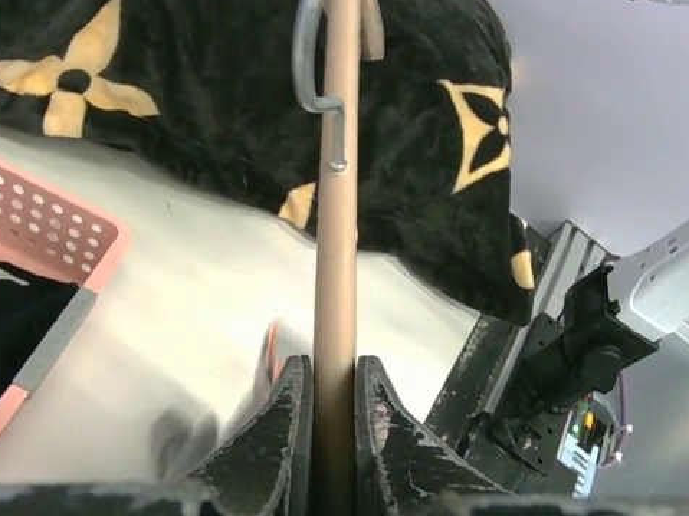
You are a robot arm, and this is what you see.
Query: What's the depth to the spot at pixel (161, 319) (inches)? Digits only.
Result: 19.9
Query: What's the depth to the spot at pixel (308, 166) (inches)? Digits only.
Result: 23.4
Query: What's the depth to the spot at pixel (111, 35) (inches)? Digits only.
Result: 19.6
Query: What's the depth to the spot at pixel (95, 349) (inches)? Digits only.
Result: 18.3
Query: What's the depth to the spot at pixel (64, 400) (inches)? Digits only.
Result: 17.0
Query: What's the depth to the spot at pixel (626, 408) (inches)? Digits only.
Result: 26.8
